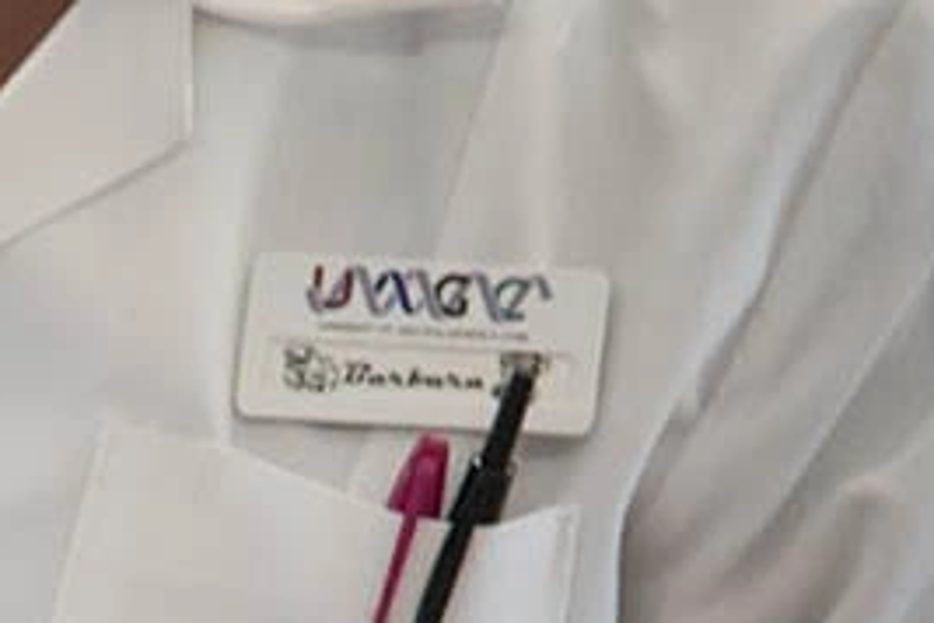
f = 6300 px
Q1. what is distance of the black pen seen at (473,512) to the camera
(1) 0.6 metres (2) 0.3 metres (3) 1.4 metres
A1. 3

